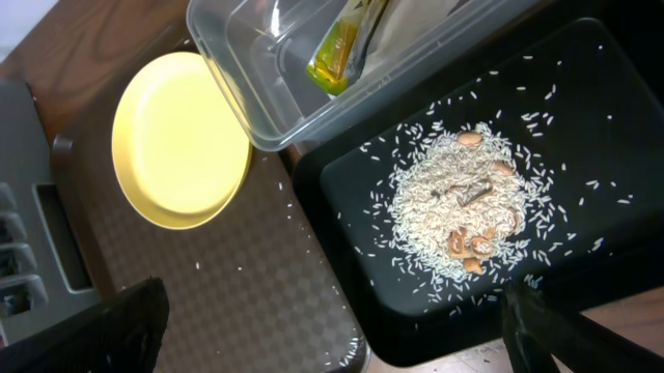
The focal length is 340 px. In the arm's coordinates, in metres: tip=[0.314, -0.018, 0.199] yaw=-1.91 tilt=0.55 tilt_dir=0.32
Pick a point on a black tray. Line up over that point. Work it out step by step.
Black tray: at (609, 149)
Going straight down, the gripper lands at: (414, 225)
Gap right in the image ≈ 0.136 m
Gap up in the image ≈ 0.060 m
Image right, in the arm's axes = (cos(yaw), sin(yaw)) = (cos(-1.91), sin(-1.91)) = (-0.333, -0.943)
Image up, in the arm's axes = (-sin(yaw), cos(yaw)) = (0.943, -0.333)
Move = gap right · image right + gap up · image up = 0.136 · (-0.333, -0.943) + 0.060 · (0.943, -0.333) = (0.011, -0.148) m
New position = tip + move = (0.314, -0.018) + (0.011, -0.148) = (0.325, -0.166) m
Length of the move = √(0.011² + (-0.148)²) = 0.148 m
Lined up already (within 0.02 m)? 0.148 ≥ 0.02, so no
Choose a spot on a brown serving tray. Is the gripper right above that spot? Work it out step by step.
Brown serving tray: at (261, 319)
Going straight down, the gripper lands at: (414, 225)
Gap right in the image ≈ -0.151 m
Gap up in the image ≈ -0.103 m
Image right, in the arm's axes = (cos(yaw), sin(yaw)) = (cos(-1.91), sin(-1.91)) = (-0.333, -0.943)
Image up, in the arm's axes = (-sin(yaw), cos(yaw)) = (0.943, -0.333)
Move = gap right · image right + gap up · image up = -0.151 · (-0.333, -0.943) + (-0.103) · (0.943, -0.333) = (-0.047, 0.177) m
New position = tip + move = (0.314, -0.018) + (-0.047, 0.177) = (0.267, 0.159) m
Length of the move = √((-0.047)² + 0.177²) = 0.183 m
Lined up (within 0.02 m)? 0.183 ≥ 0.02, so no
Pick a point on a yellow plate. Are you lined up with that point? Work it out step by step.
Yellow plate: at (181, 141)
Going straight down, the gripper lands at: (414, 225)
Gap right in the image ≈ -0.252 m
Gap up in the image ≈ 0.082 m
Image right, in the arm's axes = (cos(yaw), sin(yaw)) = (cos(-1.91), sin(-1.91)) = (-0.333, -0.943)
Image up, in the arm's axes = (-sin(yaw), cos(yaw)) = (0.943, -0.333)
Move = gap right · image right + gap up · image up = -0.252 · (-0.333, -0.943) + 0.082 · (0.943, -0.333) = (0.161, 0.210) m
New position = tip + move = (0.314, -0.018) + (0.161, 0.210) = (0.475, 0.192) m
Length of the move = √(0.161² + 0.210²) = 0.265 m
Lined up (within 0.02 m)? 0.265 ≥ 0.02, so no
